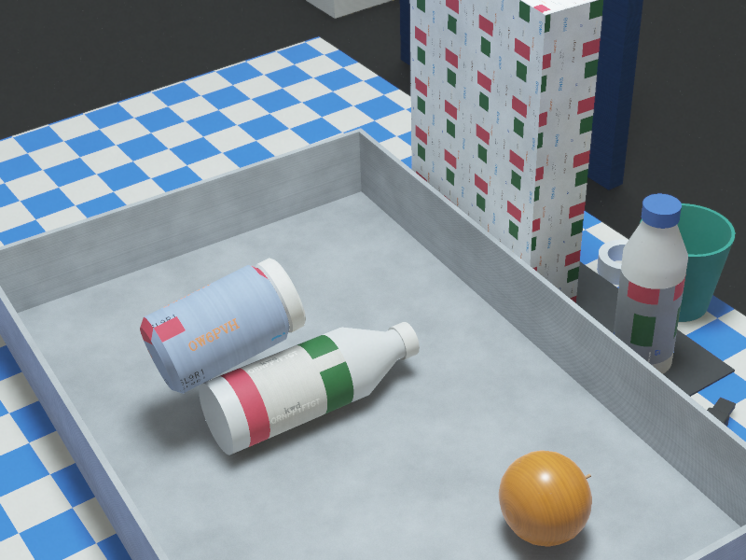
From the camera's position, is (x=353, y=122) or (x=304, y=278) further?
(x=353, y=122)

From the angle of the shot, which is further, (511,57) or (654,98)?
(654,98)

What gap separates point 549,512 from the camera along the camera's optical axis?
0.868m

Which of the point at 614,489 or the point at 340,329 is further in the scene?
the point at 340,329

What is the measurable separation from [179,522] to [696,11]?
2524 mm

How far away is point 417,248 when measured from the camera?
47.77 inches

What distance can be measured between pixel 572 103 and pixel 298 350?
0.295m

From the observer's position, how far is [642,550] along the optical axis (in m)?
0.904

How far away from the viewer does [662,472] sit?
0.965 m

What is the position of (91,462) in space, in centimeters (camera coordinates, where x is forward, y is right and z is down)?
(92.3, -21.0, 13.6)

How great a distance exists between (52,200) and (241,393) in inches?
17.67

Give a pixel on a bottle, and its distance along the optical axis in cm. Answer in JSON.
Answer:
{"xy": [653, 283], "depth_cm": 99.5}

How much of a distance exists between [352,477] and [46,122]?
1.979m

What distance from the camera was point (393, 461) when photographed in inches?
38.70

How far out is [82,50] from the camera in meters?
3.027

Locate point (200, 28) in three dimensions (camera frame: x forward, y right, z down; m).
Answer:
(3.110, -0.434, -0.631)

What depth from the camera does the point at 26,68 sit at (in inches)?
116.52

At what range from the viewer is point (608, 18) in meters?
2.280
